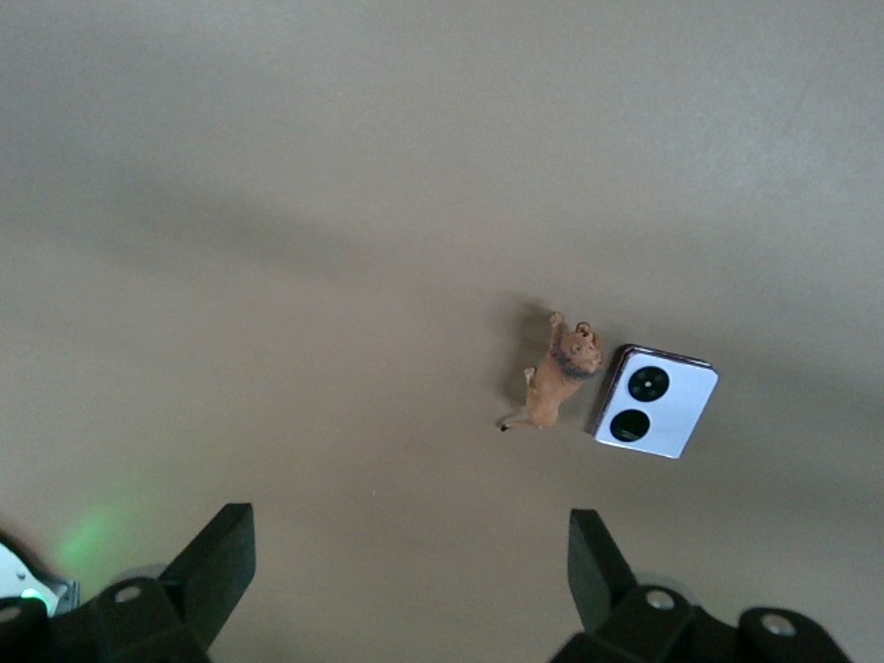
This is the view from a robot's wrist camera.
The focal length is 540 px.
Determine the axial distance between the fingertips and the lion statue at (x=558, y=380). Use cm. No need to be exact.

21 cm

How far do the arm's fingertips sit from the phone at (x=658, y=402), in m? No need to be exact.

0.31 m

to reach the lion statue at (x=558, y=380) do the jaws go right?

yes

